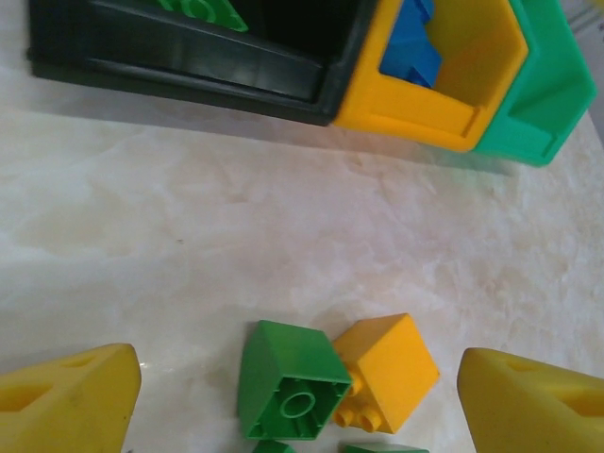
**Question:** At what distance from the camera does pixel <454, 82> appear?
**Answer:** Around 24.6 cm.

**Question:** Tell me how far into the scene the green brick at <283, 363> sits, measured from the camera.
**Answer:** Around 12.8 cm.

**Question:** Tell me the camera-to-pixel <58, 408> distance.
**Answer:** Around 6.4 cm.

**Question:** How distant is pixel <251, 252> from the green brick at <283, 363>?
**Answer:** Around 5.4 cm.

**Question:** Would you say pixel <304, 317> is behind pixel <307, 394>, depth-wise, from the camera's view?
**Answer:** Yes.

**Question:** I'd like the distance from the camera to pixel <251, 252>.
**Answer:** Around 16.5 cm.

